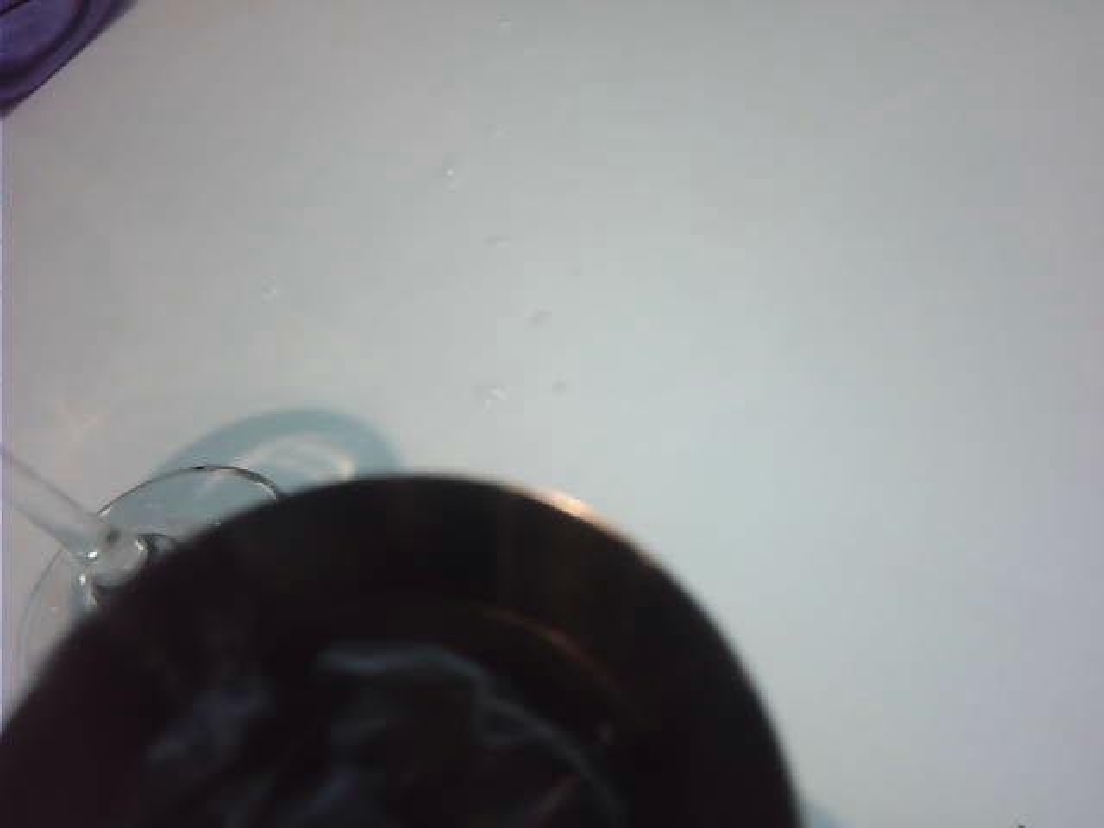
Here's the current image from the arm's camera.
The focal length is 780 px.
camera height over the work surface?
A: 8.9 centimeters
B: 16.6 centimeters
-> B: 16.6 centimeters
